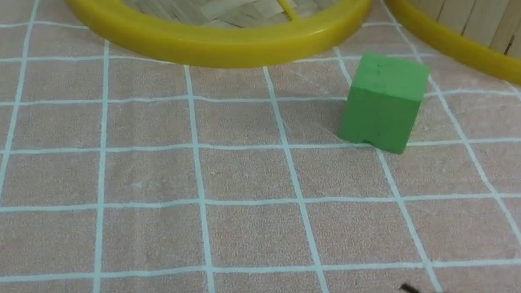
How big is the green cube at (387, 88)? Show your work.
True span ≈ 4.5 cm
Opposite edges: (373, 145), (396, 58)
Span in the image = √((396 - 373)² + (145 - 58)²) = 90 px
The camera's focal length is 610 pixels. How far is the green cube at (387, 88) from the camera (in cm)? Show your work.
Depth = focal length × true span / span in the image = 610 × 4.5 / 90 = 30.5 cm
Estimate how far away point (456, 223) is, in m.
0.280
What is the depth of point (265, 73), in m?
0.356
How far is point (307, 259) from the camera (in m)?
0.261
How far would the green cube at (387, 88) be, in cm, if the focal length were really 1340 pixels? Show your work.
Depth = focal length × true span / span in the image = 1340 × 4.5 / 90 = 67.0 cm
